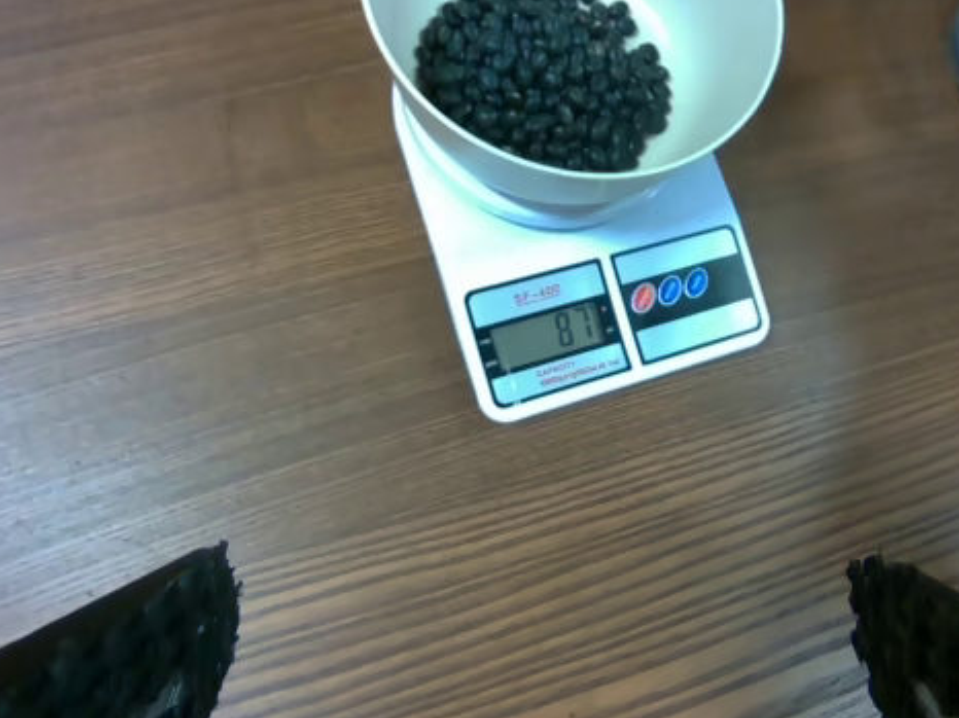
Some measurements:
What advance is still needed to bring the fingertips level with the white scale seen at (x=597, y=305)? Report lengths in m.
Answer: Around 0.226 m
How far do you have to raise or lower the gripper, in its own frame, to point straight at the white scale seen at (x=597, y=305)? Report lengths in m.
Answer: 0.047 m down
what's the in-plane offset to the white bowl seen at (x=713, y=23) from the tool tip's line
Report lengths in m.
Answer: 0.069 m right and 0.075 m up
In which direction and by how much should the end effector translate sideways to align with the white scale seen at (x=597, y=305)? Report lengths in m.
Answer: 0.017 m right
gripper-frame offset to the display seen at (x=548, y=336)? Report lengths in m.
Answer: 0.006 m left, 0.057 m down and 0.213 m forward
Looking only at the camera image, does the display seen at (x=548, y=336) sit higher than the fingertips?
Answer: Yes
